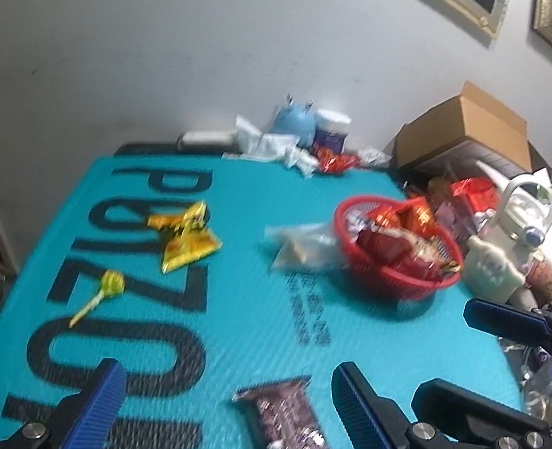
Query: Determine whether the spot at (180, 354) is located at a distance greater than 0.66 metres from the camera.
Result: no
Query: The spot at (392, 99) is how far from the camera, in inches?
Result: 26.6 inches
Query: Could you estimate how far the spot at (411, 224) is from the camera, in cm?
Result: 38.9 centimetres
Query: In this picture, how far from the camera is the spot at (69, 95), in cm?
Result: 56.9 centimetres
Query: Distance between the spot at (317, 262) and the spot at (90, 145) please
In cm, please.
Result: 58.0 centimetres
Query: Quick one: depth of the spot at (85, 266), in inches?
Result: 12.8 inches
